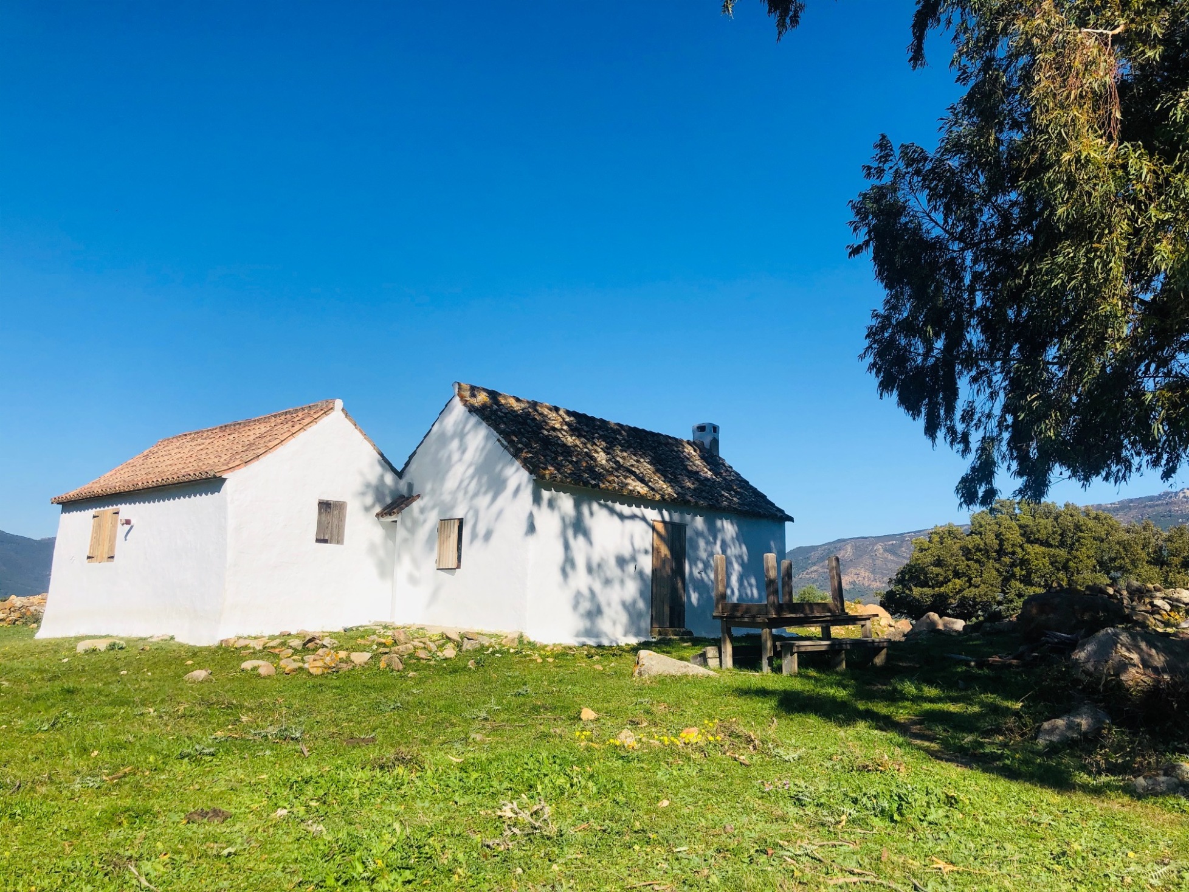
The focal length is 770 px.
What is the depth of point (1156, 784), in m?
6.688
